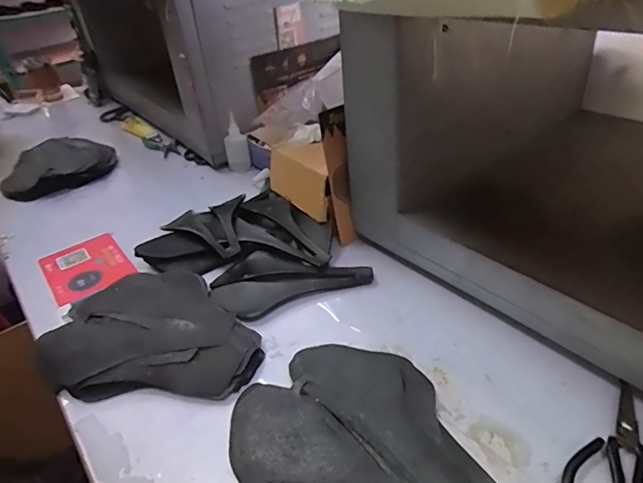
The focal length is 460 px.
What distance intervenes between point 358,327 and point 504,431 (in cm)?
20.2

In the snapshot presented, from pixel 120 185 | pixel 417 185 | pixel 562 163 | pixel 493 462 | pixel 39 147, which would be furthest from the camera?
pixel 39 147

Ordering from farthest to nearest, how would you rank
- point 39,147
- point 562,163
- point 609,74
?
point 39,147, point 609,74, point 562,163

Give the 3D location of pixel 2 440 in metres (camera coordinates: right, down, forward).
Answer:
(-0.730, 0.456, 1.065)

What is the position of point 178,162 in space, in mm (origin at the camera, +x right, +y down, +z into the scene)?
(-329, -181, 1072)

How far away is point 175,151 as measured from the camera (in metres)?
1.107

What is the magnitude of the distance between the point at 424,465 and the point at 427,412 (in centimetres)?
5.7

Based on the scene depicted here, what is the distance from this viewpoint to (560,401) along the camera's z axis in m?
0.477

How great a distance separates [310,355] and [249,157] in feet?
1.916

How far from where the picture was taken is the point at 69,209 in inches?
41.12

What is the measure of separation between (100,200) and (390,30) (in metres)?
0.800

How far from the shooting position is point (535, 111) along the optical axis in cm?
74.9

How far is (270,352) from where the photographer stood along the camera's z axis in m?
0.575

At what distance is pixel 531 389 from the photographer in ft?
1.630

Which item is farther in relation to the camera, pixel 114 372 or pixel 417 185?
pixel 417 185

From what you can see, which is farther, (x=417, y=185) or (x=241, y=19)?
(x=241, y=19)

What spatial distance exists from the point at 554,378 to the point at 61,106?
171.6 cm

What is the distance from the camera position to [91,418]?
0.522 meters

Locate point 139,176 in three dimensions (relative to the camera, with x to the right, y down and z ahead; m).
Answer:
(-0.419, -0.151, 1.073)

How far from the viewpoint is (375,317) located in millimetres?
605

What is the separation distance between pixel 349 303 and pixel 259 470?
0.251 metres

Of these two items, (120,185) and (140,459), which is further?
(120,185)

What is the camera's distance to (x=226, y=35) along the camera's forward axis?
0.896m
